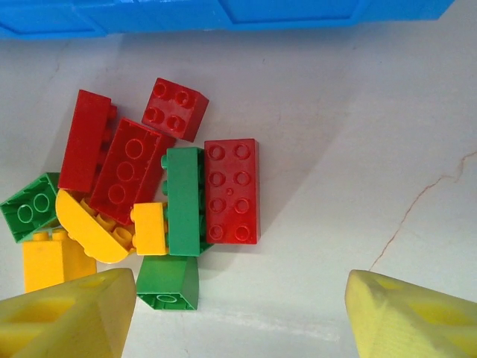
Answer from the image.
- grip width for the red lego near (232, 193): 32 mm.
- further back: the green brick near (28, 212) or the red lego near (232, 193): The green brick.
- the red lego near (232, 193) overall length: 62 mm.
